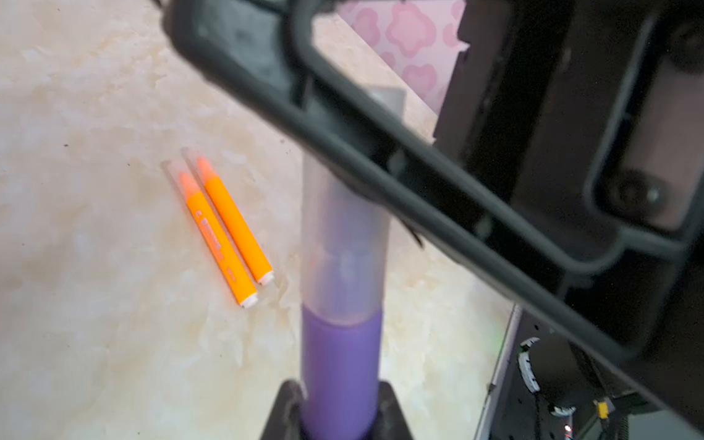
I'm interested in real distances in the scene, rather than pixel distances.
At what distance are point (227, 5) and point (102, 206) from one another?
0.32m

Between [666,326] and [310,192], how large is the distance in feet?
0.19

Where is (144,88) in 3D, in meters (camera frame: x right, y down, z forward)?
(-0.201, -0.120, 0.382)

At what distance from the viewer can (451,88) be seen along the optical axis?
3.70 inches

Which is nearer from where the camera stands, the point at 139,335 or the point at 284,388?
the point at 284,388

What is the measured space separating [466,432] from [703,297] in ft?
1.22

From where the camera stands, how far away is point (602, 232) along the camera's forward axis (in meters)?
0.06

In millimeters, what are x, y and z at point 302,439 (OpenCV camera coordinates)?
(-9, 36, 79)

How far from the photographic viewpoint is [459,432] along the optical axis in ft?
1.27

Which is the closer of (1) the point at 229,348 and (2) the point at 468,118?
(2) the point at 468,118

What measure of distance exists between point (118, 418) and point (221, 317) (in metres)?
0.09

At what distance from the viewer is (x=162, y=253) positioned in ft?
1.04

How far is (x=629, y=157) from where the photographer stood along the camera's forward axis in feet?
0.22

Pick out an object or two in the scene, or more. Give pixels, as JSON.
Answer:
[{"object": "purple pen", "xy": [340, 342]}, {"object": "clear pen cap", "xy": [346, 234]}]

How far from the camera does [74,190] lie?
303 millimetres

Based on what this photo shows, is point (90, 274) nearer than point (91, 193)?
Yes

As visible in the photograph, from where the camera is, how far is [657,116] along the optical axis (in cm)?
6.3

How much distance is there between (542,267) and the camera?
0.07 metres
